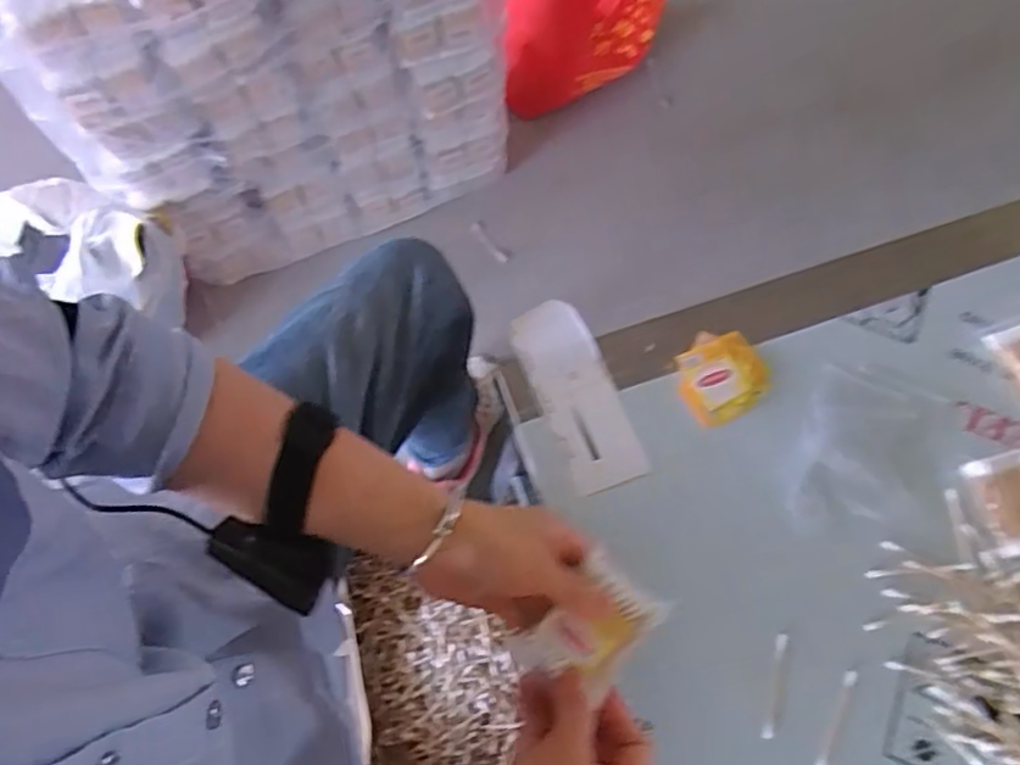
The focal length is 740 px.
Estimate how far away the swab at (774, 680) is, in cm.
52.9
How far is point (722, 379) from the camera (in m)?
0.601
